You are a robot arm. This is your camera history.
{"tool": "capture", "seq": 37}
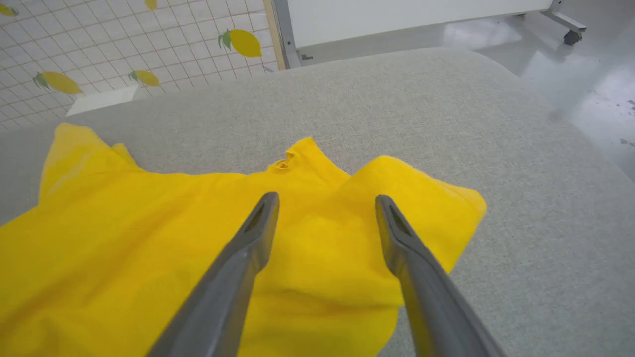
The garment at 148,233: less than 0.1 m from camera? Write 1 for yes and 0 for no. 0
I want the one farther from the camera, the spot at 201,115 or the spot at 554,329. the spot at 201,115
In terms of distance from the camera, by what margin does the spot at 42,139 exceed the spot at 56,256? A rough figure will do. 0.13 m
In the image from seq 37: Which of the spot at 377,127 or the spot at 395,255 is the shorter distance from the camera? the spot at 395,255
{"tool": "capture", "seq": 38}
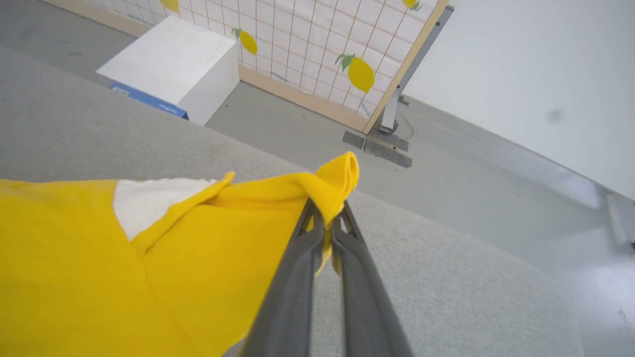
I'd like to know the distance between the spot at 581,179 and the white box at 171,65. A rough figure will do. 1.58 m
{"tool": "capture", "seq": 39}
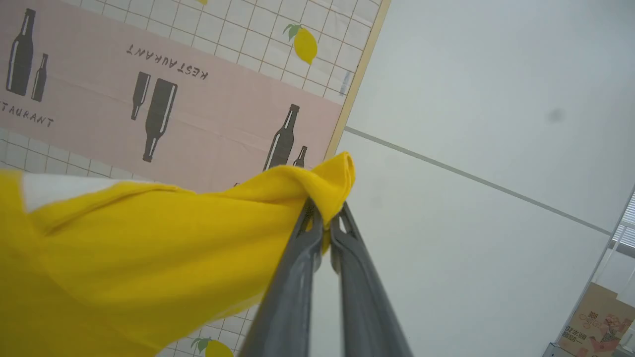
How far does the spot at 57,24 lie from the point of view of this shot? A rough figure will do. 0.49 m
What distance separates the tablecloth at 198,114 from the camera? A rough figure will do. 0.55 m
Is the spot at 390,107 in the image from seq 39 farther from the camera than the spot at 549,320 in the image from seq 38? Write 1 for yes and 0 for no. 1
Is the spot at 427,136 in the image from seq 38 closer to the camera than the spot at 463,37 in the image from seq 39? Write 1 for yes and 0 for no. 0
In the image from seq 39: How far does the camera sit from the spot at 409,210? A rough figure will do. 0.80 m
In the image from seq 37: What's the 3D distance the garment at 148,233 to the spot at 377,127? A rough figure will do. 0.22 m
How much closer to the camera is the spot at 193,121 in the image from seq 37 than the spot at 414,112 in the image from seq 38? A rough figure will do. 0.66 m
